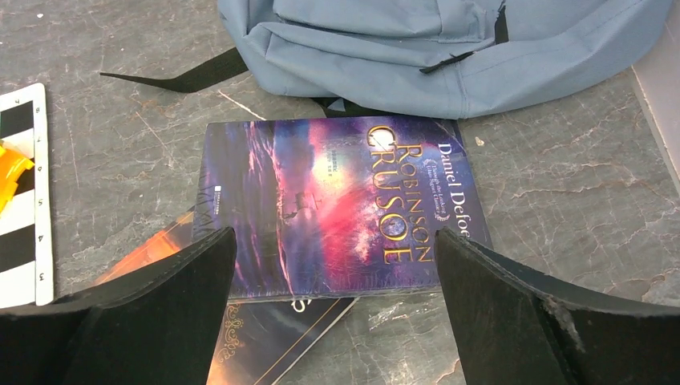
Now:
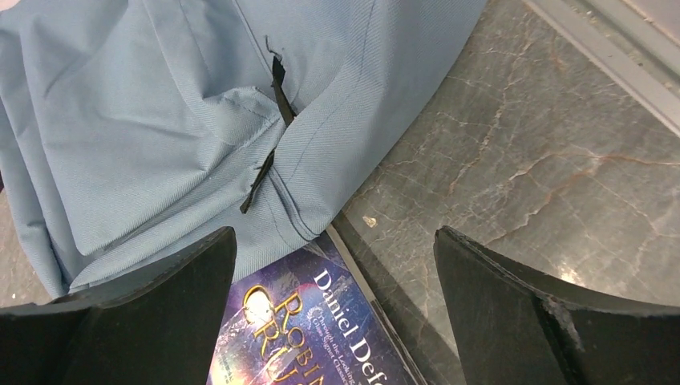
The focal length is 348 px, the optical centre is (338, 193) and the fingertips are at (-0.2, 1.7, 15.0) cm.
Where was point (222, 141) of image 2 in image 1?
[439, 24]
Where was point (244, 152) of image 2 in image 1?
[443, 43]
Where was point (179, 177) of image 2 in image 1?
[390, 22]
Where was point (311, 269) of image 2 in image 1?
[438, 138]
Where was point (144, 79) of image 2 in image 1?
out of view
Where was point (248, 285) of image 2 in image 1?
[378, 123]
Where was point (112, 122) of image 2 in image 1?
out of view
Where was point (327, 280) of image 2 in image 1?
[448, 150]
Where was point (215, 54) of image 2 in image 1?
out of view
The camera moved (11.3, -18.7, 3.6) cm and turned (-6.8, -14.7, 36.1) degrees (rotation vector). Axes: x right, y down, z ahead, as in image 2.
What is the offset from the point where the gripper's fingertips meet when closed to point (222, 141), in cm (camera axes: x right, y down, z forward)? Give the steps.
In image 1: (439, 24)
Lens distortion: small
Without the rotation = (439, 24) rotated by (6.8, 14.7, -36.1) degrees = (393, -105)
Shift in y = -105 − 141 = -246 px
Pixels from centre = -105 − 193 = -298 px
Depth = (focal length × move down − pixels from centre × move ahead) / shift = (348 × (-18.7) − (-298) × 3.6) / (-246) = (-6507.6 − (-1072.8)) / (-246) = -5434.8 / (-246) = 22.1 cm
Right of the camera = (x − centre x) × depth / focal length = (222 − 338) × 22.1 / 348 = -7.4 cm
Down from the camera = (y − centre y) × depth / focal length = (141 − 193) × 22.1 / 348 = -3.3 cm
Offset = (right, down, depth) − fingertips = (-7.4, -3.3, 22.1) − (-0.2, 1.7, 15.0) = (-7.2, -5.0, 7.1) cm
Is that point where the fingertips would close? no
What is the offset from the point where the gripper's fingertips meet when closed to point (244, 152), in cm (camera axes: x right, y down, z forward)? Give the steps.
In image 1: (443, 43)
Lens distortion: small
Without the rotation = (443, 43) rotated by (6.8, 14.7, -36.1) degrees = (410, -90)
Shift in y = -90 − 152 = -242 px
Pixels from centre = -90 − 193 = -283 px
Depth = (focal length × move down − pixels from centre × move ahead) / shift = (348 × (-18.7) − (-283) × 3.6) / (-242) = (-6507.6 − (-1018.8)) / (-242) = -5488.8 / (-242) = 22.7 cm
Right of the camera = (x − centre x) × depth / focal length = (244 − 338) × 22.7 / 348 = -6.1 cm
Down from the camera = (y − centre y) × depth / focal length = (152 − 193) × 22.7 / 348 = -2.7 cm
Offset = (right, down, depth) − fingertips = (-6.1, -2.7, 22.7) − (-0.2, 1.7, 15.0) = (-5.9, -4.4, 7.7) cm
Is that point where the fingertips would close? no
